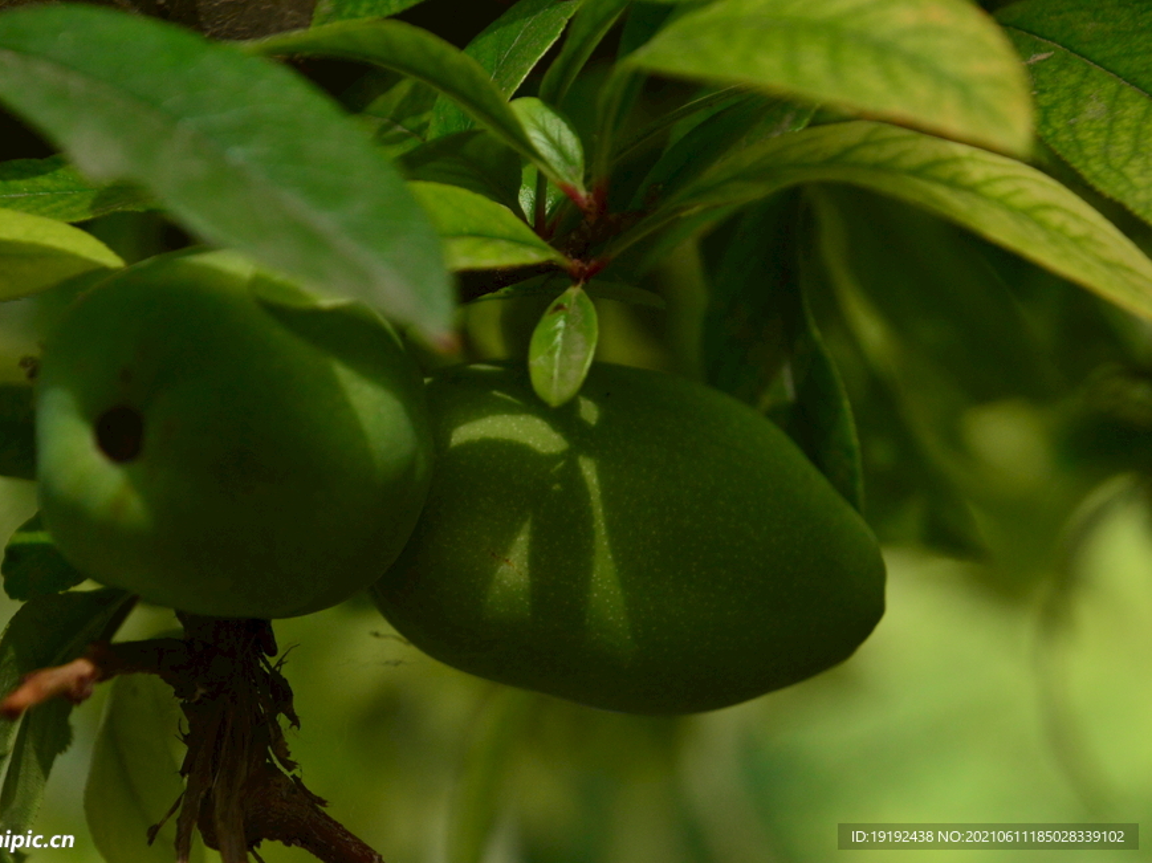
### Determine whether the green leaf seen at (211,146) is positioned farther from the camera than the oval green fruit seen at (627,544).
No.

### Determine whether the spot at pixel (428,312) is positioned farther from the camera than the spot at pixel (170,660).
No.

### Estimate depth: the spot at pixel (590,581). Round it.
8 inches.

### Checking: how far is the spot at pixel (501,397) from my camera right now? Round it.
8 inches.

